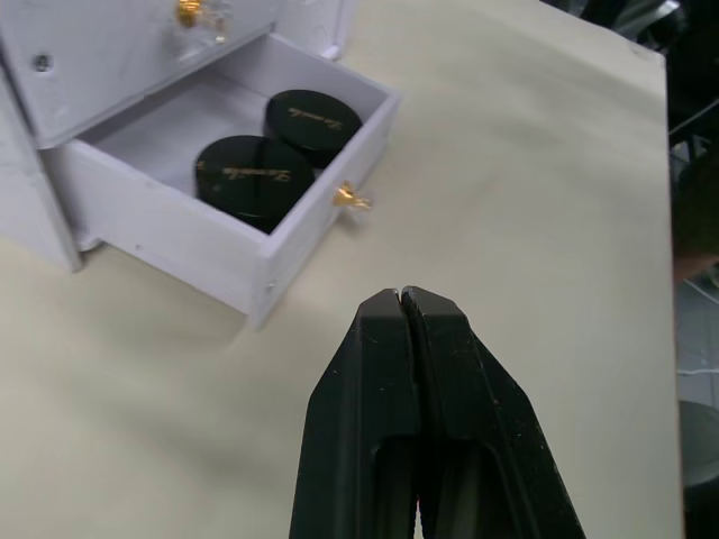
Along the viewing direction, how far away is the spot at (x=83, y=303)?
19.9 cm.
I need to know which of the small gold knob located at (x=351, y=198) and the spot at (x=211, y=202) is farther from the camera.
The small gold knob located at (x=351, y=198).
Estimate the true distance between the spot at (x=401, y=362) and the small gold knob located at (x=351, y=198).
16.4 cm.
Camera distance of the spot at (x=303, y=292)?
22.8 cm.
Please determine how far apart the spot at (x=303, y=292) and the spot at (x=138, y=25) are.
13.4 cm.
